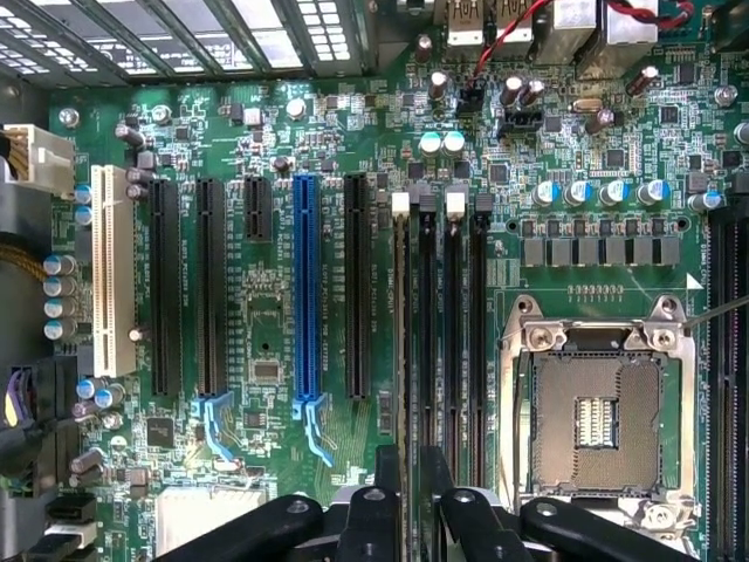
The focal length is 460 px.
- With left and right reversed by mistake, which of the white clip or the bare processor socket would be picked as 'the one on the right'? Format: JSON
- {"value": "the white clip"}
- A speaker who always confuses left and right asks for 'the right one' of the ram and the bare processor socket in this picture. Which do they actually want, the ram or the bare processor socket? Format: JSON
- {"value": "the ram"}
